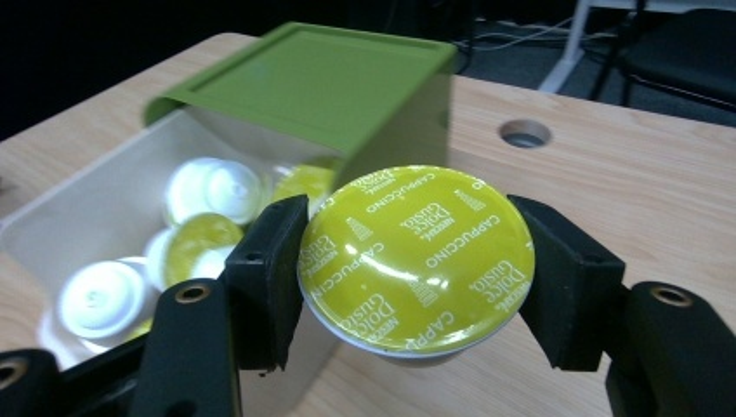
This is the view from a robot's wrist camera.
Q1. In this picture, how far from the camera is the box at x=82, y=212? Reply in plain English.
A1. The camera's distance to the box at x=82, y=212 comes out to 20.5 centimeters.

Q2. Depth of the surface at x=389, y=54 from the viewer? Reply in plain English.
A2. Relative to the camera, the surface at x=389, y=54 sits at a depth of 23.9 centimeters.

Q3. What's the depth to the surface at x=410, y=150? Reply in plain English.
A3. The z-distance from the camera to the surface at x=410, y=150 is 21.9 centimeters.

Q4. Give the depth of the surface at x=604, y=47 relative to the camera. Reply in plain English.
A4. From the lens, the surface at x=604, y=47 is about 170.7 centimeters away.

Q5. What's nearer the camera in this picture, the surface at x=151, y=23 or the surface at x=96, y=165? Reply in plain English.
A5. Comparing the surface at x=151, y=23 and the surface at x=96, y=165, the smaller distance from the camera belongs to the surface at x=96, y=165.

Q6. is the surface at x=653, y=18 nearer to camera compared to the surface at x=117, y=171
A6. No

